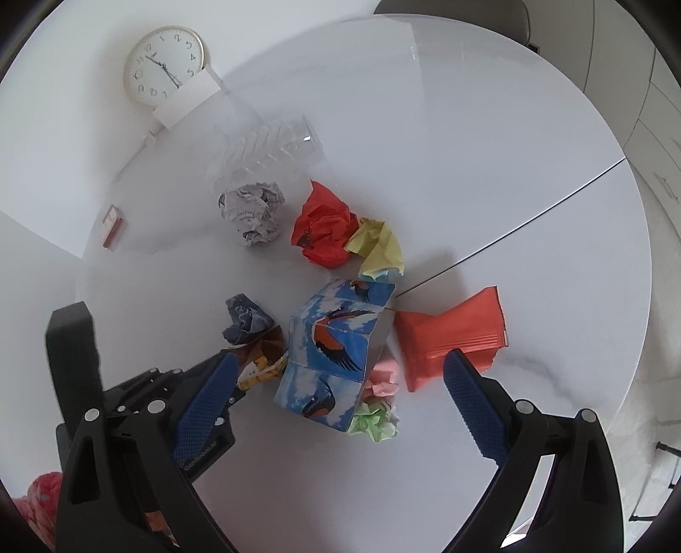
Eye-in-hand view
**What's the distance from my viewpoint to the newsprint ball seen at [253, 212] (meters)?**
0.199 meters

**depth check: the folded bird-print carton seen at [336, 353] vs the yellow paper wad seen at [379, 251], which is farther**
the yellow paper wad

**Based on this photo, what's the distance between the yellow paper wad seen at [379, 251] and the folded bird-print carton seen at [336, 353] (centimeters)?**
7.5 centimeters

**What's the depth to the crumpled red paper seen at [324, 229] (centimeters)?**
17.6 centimeters

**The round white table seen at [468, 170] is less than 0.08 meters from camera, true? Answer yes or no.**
no

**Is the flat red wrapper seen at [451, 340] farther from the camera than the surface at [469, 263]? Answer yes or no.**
no

